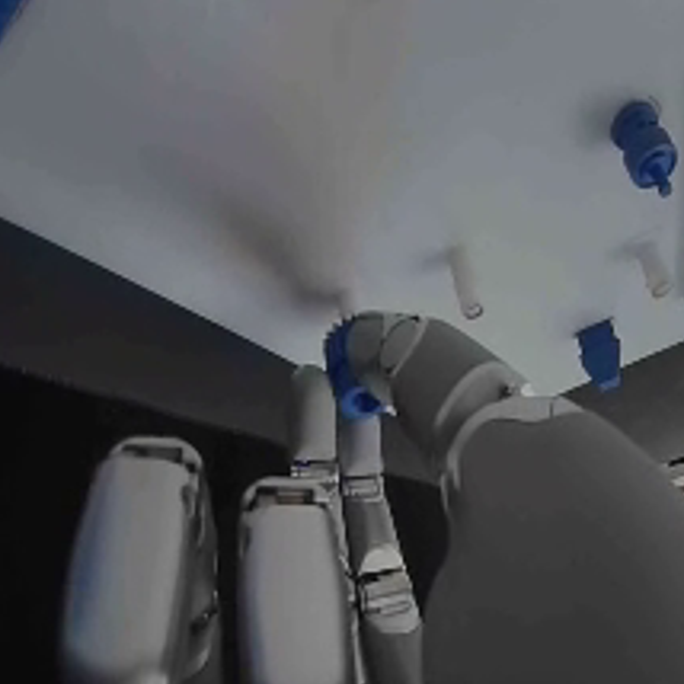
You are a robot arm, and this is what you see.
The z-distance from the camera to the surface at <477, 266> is 5.6 inches.
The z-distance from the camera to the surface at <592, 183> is 4.5 inches.
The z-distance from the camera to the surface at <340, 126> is 3.9 inches.
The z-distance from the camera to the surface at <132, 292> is 5.4 inches.
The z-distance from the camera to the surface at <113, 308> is 5.5 inches.
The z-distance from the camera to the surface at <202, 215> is 4.5 inches.
